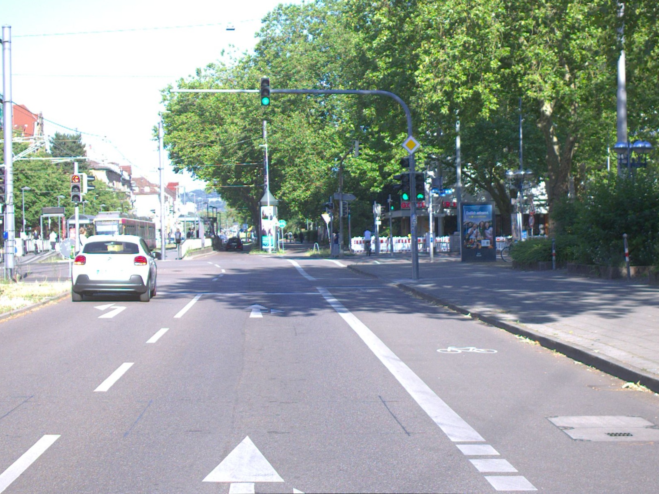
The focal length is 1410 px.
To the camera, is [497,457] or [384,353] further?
[384,353]

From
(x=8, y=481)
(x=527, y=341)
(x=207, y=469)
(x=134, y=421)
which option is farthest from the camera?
(x=527, y=341)

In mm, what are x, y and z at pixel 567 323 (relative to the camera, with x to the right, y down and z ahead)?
(3908, 1245, 23118)

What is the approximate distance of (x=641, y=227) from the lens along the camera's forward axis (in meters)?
35.6

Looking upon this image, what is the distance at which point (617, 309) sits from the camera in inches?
1007

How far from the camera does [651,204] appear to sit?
116 feet

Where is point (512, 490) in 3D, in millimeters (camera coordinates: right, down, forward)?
(1156, 1525, 8898)

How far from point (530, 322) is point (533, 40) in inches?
1296

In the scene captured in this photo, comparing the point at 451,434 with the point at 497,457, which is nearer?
the point at 497,457

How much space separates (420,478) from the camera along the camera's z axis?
9293mm

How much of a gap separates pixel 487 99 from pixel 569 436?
49.4m

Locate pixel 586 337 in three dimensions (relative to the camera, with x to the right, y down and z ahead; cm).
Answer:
(368, 129, 2018)

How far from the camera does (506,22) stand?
57.6 metres

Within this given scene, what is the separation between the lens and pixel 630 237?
36.1 metres

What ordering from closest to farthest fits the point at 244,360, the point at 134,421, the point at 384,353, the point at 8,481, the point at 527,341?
1. the point at 8,481
2. the point at 134,421
3. the point at 244,360
4. the point at 384,353
5. the point at 527,341

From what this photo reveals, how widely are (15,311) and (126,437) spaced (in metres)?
16.5

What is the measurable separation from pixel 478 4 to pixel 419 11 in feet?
44.4

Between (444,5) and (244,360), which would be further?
(444,5)

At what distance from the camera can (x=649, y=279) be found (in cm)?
3517

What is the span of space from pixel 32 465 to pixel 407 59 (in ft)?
164

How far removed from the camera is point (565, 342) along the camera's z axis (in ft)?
64.0

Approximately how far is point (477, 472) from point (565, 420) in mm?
3043

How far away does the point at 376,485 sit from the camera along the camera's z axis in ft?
29.8
